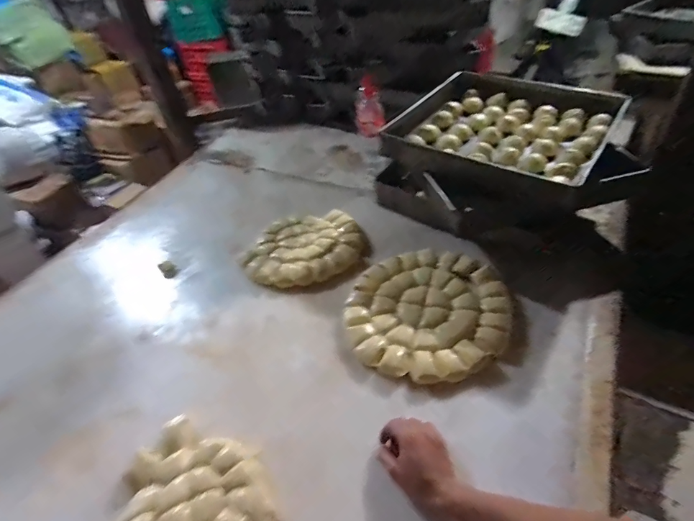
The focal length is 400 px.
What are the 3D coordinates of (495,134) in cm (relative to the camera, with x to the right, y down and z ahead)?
(32.5, -27.4, 88.2)

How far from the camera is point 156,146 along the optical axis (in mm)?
2417

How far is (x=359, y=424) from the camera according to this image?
0.625 m

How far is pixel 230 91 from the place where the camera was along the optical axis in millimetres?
2280

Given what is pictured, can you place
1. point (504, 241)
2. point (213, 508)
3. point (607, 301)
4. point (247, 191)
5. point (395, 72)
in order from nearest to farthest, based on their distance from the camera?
point (213, 508) → point (607, 301) → point (504, 241) → point (247, 191) → point (395, 72)

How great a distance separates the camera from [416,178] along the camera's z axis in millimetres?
894

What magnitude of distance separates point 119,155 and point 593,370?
2.660 meters

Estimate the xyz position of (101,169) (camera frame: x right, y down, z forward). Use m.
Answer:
(-1.522, -0.565, 2.507)

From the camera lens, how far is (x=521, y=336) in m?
0.687

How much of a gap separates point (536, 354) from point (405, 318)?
233 mm

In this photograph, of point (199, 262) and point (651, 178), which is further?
point (199, 262)

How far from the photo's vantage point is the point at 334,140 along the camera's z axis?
122.4cm

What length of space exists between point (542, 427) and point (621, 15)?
150.8 centimetres

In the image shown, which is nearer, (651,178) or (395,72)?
(651,178)

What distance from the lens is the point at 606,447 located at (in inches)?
22.44

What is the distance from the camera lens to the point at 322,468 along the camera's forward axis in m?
0.579

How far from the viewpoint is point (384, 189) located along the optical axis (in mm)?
980

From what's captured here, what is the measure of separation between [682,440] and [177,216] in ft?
5.647

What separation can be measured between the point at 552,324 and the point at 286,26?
1.696 meters

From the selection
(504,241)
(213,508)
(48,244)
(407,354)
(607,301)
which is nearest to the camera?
(213,508)

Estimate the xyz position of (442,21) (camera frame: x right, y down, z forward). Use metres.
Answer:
(0.274, -0.684, 1.156)

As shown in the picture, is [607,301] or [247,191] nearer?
[607,301]

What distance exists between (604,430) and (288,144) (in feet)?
3.608
